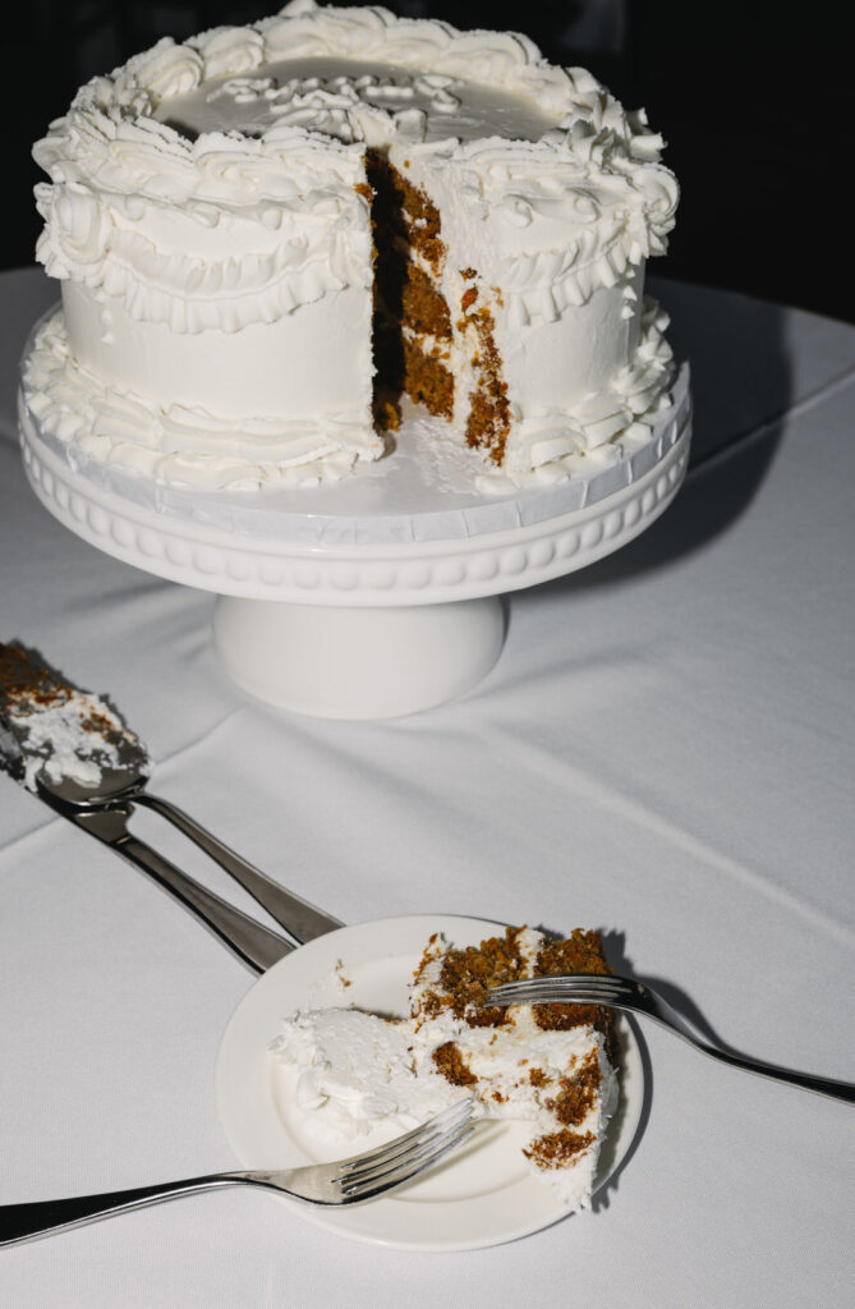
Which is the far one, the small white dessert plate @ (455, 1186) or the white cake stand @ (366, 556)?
The white cake stand.

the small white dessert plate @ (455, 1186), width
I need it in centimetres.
15.1cm.

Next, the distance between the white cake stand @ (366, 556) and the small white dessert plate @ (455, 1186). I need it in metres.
0.284m.

